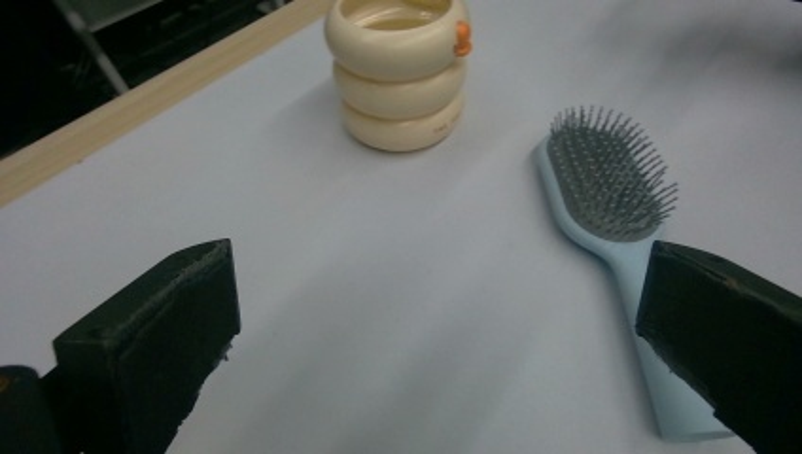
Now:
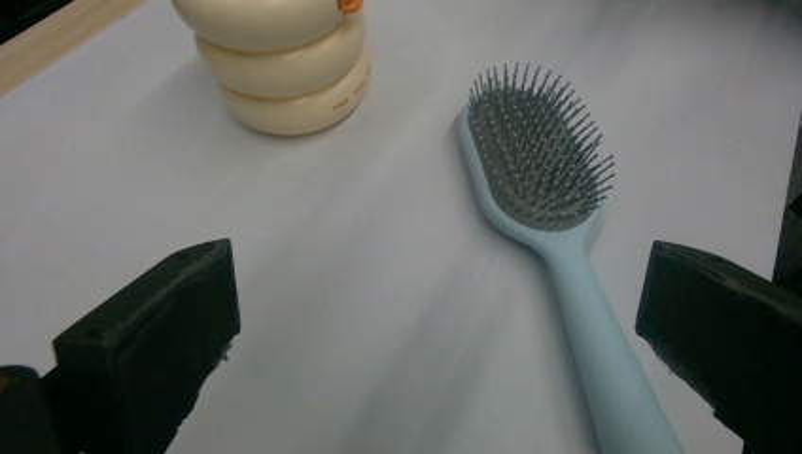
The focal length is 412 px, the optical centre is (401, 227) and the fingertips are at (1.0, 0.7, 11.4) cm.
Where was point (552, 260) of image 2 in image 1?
[618, 267]
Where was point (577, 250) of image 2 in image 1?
[642, 259]
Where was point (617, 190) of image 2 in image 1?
[680, 211]
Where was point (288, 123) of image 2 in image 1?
[394, 141]
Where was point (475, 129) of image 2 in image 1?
[555, 154]
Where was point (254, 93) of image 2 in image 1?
[372, 113]
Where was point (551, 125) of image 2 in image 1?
[622, 155]
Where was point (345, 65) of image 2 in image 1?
[447, 98]
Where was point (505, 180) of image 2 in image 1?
[579, 197]
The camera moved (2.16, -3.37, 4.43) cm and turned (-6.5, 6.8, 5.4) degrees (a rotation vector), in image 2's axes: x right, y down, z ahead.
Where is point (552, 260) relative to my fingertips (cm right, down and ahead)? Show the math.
Match in image 1: (618, 267)
Lens distortion: small
Corrected for the turn = (618, 267) rotated by (6.5, -6.8, -5.4) degrees = (559, 202)
Shift in y = 202 - 260 = -58 px
Pixels from centre = 202 - 227 = -25 px
Depth = (focal length * move down - pixels from centre * move ahead) / shift = (412 * (-3.37) - (-25) * 4.43) / (-58) = (-1388.44 - (-110.75)) / (-58) = -1277.69 / (-58) = 22.0 cm
Right of the camera = (x - centre x) * depth / focal length = (552 - 401) * 22.0 / 412 = 8.1 cm
Down from the camera = (y - centre y) * depth / focal length = (260 - 227) * 22.0 / 412 = 1.8 cm
Offset = (right, down, depth) - fingertips = (8.1, 1.8, 22.0) - (1.0, 0.7, 11.4) = (7.1, 1.1, 10.6) cm
Between the fingers? no
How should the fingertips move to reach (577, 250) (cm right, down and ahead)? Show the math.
Match in image 1: (642, 259)
Lens distortion: small
Corrected for the turn = (642, 259) rotated by (6.5, -6.8, -5.4) degrees = (580, 192)
Shift in y = 192 - 250 = -58 px
Pixels from centre = 192 - 227 = -35 px
Depth = (focal length * move down - pixels from centre * move ahead) / shift = (412 * (-3.37) - (-35) * 4.43) / (-58) = (-1388.44 - (-155.05)) / (-58) = -1233.39 / (-58) = 21.3 cm
Right of the camera = (x - centre x) * depth / focal length = (577 - 401) * 21.3 / 412 = 9.1 cm
Down from the camera = (y - centre y) * depth / focal length = (250 - 227) * 21.3 / 412 = 1.2 cm
Offset = (right, down, depth) - fingertips = (9.1, 1.2, 21.3) - (1.0, 0.7, 11.4) = (8.1, 0.5, 9.9) cm
Between the fingers? no
